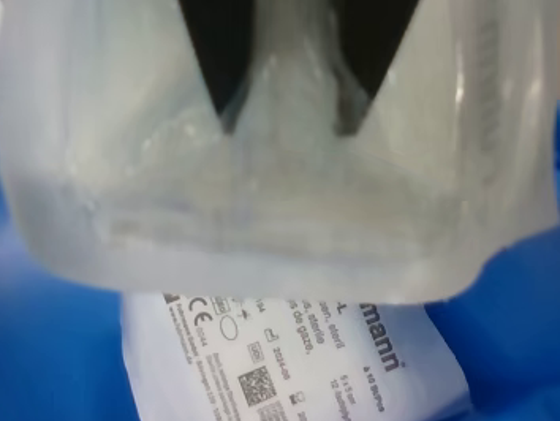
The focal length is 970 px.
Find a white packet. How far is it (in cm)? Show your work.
Location: (261, 394)
Edges: (135, 399), (467, 399)
Span in pixels = 467 − 135 = 332 px
True span ≈ 8.9 cm
Distance from the camera = focal length × true span ÷ span in pixels = 970 × 8.9 ÷ 332 = 26.0 cm
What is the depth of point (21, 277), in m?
0.295
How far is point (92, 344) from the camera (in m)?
0.288
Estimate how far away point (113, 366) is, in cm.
28.7
